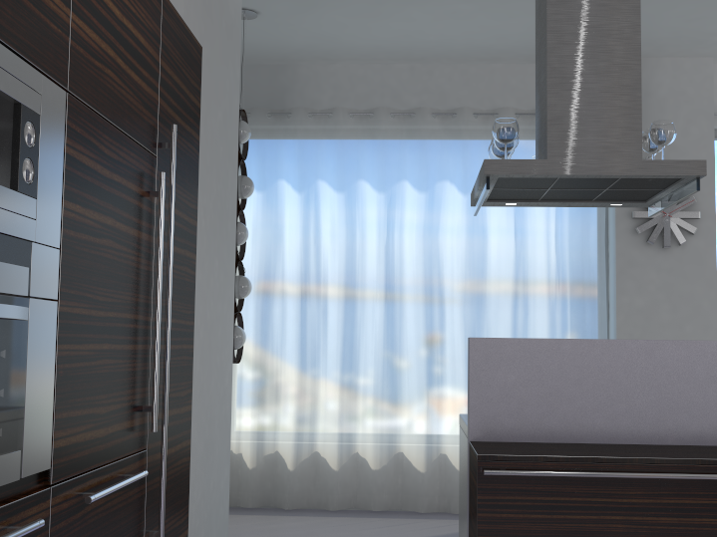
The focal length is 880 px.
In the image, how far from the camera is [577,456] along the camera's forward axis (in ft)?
10.8

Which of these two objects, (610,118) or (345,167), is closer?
(610,118)

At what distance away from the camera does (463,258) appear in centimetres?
677

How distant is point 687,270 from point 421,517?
107 inches

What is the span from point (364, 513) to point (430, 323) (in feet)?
4.98

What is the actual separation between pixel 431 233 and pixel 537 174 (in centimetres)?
292

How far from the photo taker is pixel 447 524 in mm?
6253

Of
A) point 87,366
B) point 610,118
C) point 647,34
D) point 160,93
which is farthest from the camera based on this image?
point 647,34

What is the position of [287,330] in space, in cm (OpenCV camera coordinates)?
(-55, 48, 686)

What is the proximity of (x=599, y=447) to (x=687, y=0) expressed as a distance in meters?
3.41

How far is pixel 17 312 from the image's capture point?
6.42 feet

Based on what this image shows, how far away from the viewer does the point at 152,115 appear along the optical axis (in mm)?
3021

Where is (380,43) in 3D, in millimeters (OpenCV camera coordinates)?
(163, -1673, 6578)

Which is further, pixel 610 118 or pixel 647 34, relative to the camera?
pixel 647 34

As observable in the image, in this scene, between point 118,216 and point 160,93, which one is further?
point 160,93

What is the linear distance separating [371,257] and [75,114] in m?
4.61

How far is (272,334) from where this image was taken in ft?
22.6

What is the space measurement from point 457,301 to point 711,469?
11.7ft

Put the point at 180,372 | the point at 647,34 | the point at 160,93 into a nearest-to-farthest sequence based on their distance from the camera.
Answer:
the point at 160,93 → the point at 180,372 → the point at 647,34

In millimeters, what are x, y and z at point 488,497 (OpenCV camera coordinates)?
(487, 862, 3308)

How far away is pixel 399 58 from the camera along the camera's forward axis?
6910mm

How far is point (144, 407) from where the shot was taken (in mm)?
2937

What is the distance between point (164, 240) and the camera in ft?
10.4
